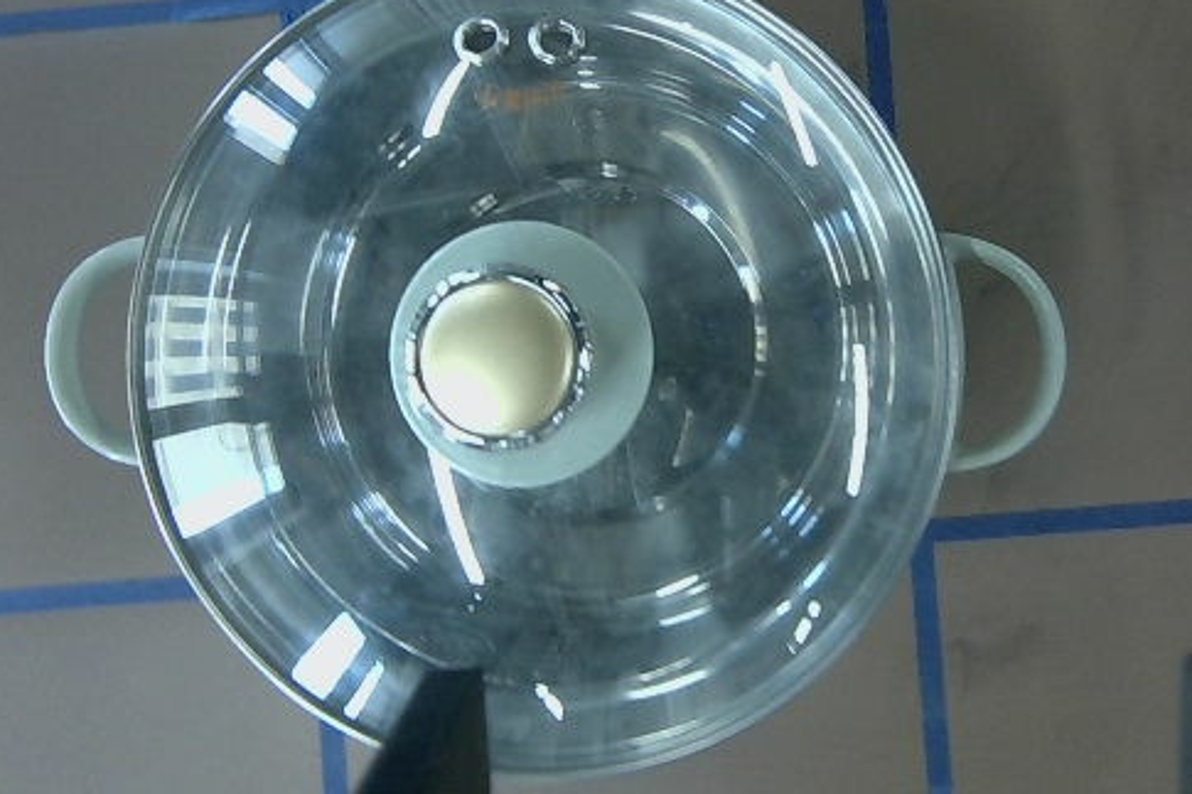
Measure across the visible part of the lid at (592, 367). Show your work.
Actual size ≈ 24.3 cm
Opposite edges: (144, 266), (947, 447)
Size in the image = √((947 − 144)² + (447 − 266)²) = 823 px
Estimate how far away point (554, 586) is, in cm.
40.4
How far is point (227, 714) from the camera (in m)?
0.464
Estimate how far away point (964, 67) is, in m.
0.469
